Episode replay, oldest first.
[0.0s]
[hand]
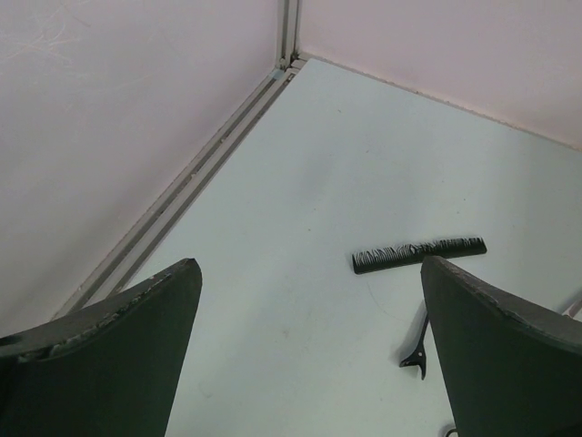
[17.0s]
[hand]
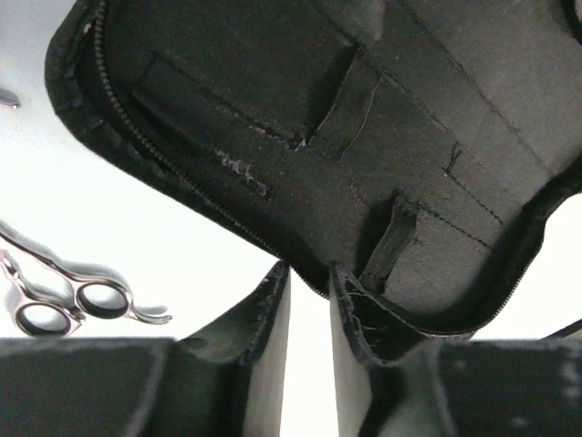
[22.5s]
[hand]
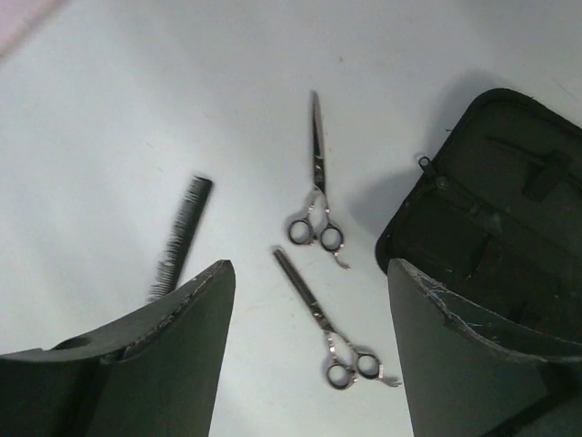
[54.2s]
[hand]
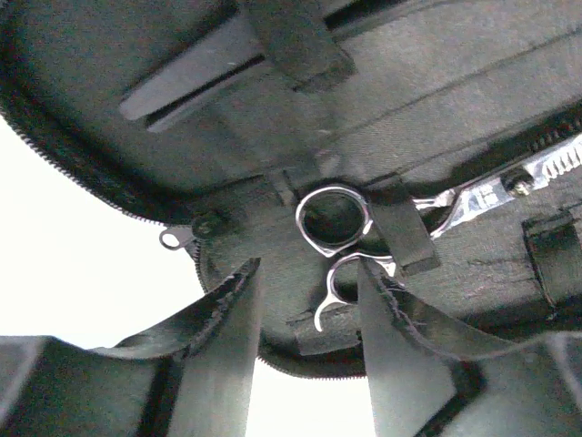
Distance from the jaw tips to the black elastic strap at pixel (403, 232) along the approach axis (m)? approximately 0.006 meters
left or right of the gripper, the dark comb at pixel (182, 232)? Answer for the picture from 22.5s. left
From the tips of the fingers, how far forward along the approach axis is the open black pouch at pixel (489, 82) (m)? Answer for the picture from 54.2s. approximately 0.027 meters
